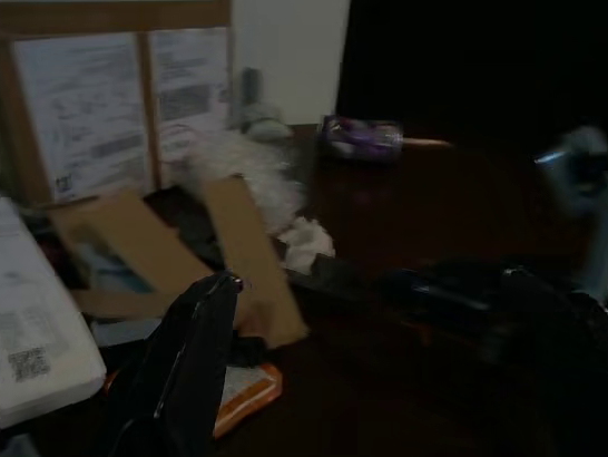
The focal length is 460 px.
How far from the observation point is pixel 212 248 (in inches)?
13.93

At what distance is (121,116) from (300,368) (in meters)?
0.28

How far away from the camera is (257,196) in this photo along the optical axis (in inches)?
15.19

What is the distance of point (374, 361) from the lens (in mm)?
311

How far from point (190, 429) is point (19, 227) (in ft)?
0.98

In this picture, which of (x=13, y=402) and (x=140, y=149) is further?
(x=140, y=149)

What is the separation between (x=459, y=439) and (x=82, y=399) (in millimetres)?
213

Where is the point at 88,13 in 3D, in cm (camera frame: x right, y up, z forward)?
(-17.3, 17.2, 37.0)

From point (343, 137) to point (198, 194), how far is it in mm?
237

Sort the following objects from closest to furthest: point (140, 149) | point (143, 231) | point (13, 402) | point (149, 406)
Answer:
point (149, 406)
point (13, 402)
point (143, 231)
point (140, 149)

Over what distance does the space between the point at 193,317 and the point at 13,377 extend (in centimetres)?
19.7

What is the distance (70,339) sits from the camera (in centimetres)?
25.7

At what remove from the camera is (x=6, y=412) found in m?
0.23

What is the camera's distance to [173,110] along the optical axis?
465 mm

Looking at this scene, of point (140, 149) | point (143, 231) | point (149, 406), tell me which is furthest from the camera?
point (140, 149)

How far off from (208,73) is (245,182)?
6.61 inches

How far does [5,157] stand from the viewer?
0.38 m

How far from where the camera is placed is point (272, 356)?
308 mm

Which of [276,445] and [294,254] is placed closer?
[276,445]

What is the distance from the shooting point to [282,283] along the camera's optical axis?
32.6 cm

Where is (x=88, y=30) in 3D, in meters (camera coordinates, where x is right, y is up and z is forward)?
(-0.175, 0.161, 0.374)

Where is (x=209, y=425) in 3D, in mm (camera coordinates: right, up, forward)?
(-17, -36, 86)

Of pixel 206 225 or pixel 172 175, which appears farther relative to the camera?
pixel 172 175
